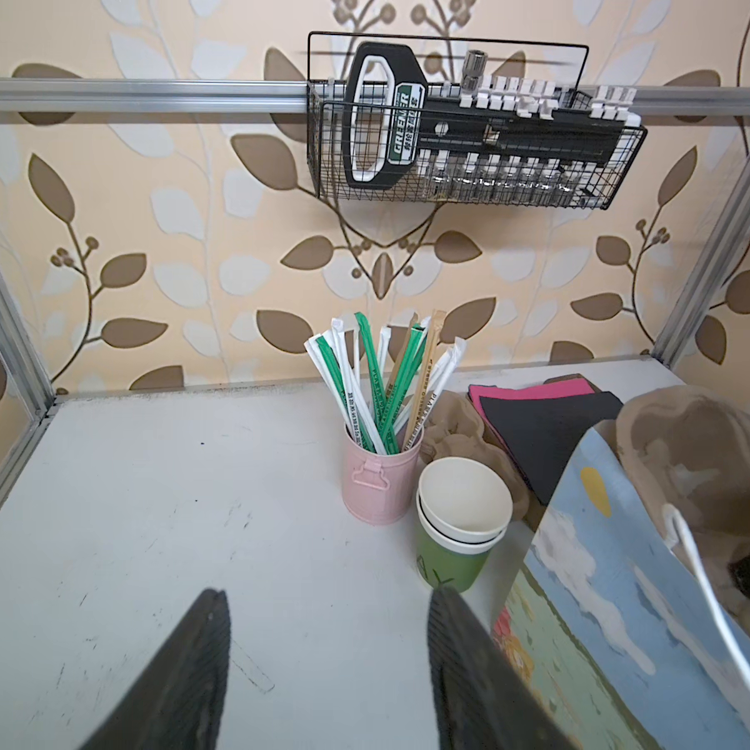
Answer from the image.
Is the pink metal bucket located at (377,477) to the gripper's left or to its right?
right

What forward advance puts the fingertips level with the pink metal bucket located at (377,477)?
31.6cm

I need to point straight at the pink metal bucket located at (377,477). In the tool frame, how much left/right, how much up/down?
right: 5.6cm, down: 22.5cm

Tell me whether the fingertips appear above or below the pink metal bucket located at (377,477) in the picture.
below

